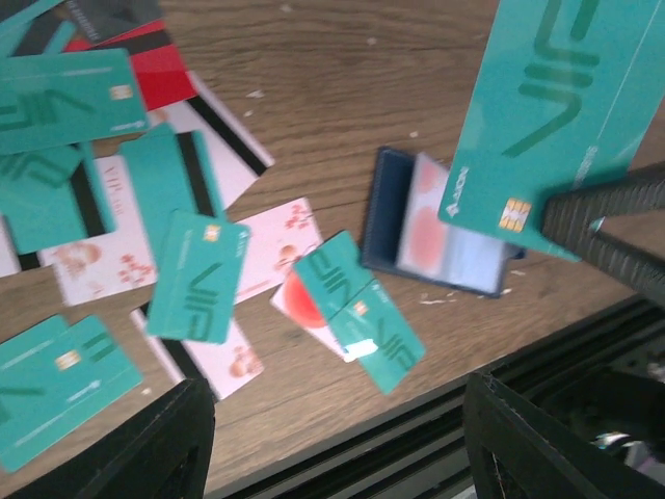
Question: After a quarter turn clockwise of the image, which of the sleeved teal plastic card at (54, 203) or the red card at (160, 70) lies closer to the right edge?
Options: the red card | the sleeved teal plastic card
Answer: the red card

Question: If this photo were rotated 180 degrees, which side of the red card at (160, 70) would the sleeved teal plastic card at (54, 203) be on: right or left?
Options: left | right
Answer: right

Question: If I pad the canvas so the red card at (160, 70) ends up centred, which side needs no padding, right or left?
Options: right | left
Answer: right

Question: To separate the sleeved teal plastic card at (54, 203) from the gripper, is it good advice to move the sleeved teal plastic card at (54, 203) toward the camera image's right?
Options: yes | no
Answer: no

